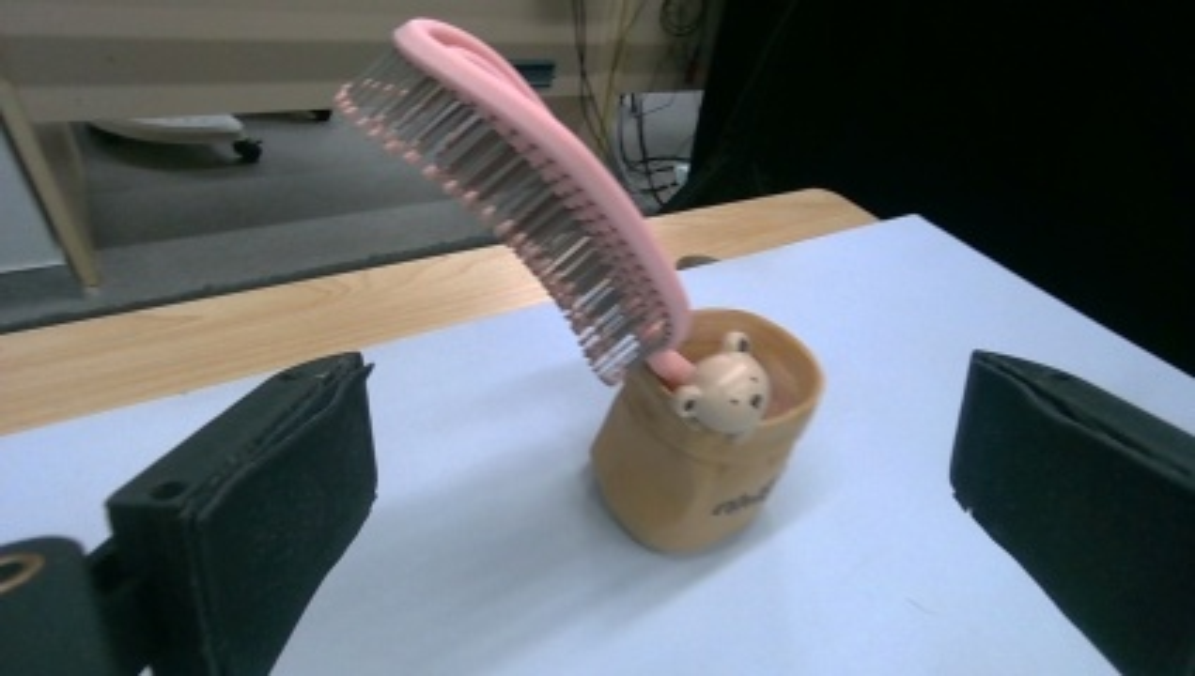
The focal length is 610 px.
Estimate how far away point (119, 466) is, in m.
0.246
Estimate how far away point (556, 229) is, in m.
0.158
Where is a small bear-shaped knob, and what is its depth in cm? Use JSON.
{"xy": [722, 390], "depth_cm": 19.7}
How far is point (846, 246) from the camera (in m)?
0.510
